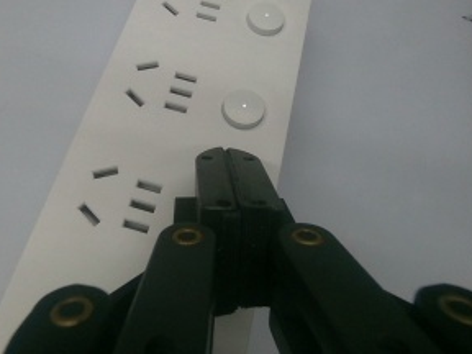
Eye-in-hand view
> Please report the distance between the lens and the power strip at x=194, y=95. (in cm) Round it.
12 cm.
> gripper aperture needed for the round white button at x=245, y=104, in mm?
14 mm or so.
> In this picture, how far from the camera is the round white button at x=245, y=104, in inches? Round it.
Close to 5 in.
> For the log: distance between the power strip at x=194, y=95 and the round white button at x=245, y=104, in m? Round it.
Roughly 0.02 m.
